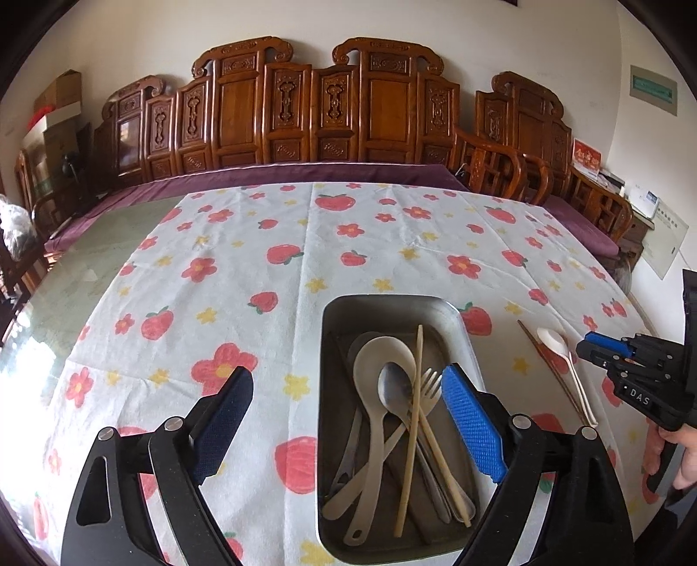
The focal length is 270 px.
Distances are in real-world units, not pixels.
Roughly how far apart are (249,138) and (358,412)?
1.262m

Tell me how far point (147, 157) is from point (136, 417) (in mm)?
1484

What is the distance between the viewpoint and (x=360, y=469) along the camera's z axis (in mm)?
160

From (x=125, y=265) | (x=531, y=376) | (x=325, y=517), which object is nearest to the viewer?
(x=325, y=517)

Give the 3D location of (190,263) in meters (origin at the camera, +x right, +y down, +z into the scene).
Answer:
(-0.239, -0.050, 0.353)

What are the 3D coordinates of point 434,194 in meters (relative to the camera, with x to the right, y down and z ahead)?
(0.203, -0.239, 0.572)

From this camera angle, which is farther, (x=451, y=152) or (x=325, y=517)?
(x=451, y=152)

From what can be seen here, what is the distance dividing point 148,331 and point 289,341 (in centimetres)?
18.3

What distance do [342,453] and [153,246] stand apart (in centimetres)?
46.2

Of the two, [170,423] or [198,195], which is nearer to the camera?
[170,423]

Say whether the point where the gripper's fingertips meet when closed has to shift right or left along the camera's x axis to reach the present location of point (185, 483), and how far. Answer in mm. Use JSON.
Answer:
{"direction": "left", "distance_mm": 41}

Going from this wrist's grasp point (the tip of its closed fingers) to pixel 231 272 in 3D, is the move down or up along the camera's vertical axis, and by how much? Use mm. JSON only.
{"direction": "up", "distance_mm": 67}

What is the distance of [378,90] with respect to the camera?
3.107ft

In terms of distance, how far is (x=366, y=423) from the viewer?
20.2 cm

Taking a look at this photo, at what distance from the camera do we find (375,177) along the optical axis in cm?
93.4

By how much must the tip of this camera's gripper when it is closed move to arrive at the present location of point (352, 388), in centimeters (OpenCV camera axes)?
(0.4, 4.6, 9.4)

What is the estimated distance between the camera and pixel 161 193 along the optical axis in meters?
0.880

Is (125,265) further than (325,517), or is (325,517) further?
(125,265)

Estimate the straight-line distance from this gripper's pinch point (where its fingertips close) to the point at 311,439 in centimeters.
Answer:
10.6

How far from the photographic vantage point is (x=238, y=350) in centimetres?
25.1

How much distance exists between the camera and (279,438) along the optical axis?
191mm

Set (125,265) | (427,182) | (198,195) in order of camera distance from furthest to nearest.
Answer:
(427,182), (198,195), (125,265)

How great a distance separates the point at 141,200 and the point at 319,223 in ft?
3.205

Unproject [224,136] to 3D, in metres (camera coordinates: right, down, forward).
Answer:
(-0.593, -0.767, 1.013)

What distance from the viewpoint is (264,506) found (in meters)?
0.147

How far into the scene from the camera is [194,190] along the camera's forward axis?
86.3 cm

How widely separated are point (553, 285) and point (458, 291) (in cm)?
20.4
